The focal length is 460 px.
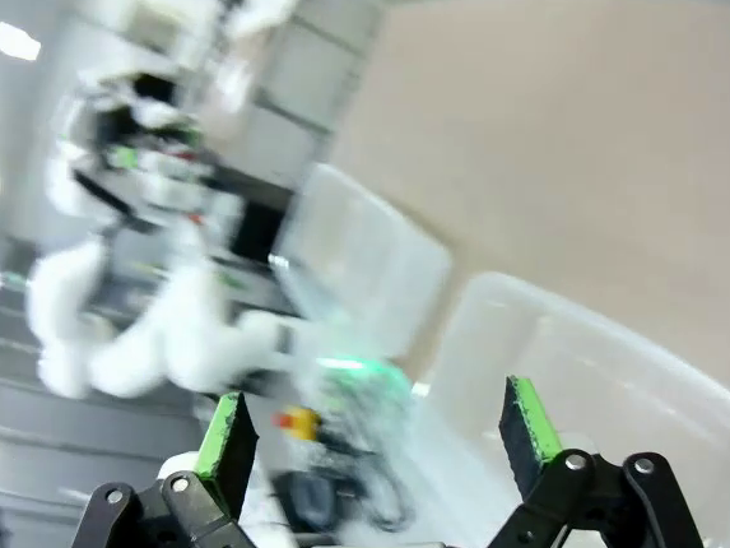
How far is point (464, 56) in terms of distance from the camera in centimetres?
68.8

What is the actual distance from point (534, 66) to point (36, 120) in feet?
16.60

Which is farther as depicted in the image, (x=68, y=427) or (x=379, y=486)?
(x=68, y=427)

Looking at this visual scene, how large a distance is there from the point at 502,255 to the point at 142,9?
4.80 metres

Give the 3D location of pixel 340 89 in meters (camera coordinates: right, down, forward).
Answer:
(-0.161, -1.235, 2.945)

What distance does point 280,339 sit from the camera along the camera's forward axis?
0.88m

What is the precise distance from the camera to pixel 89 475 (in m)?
3.23

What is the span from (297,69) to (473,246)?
261.8cm

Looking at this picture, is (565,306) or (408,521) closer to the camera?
(565,306)

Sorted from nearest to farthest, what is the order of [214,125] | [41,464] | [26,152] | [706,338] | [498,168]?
[706,338] < [498,168] < [214,125] < [41,464] < [26,152]

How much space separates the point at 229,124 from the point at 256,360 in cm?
135.1

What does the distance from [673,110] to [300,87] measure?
2.78 m

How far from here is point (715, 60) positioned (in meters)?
0.34

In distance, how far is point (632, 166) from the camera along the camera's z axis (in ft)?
1.38

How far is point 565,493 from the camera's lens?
0.09 meters

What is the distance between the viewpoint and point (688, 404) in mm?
321

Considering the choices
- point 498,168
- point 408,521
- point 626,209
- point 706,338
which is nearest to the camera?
point 706,338

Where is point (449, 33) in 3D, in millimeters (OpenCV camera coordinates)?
(148, -425, 736)

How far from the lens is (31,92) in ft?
11.77

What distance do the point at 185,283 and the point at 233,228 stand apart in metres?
1.09

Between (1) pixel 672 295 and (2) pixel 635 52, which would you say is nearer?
(1) pixel 672 295

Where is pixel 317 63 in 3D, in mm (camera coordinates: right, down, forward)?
(-306, -1381, 2815)

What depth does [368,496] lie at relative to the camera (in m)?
0.85
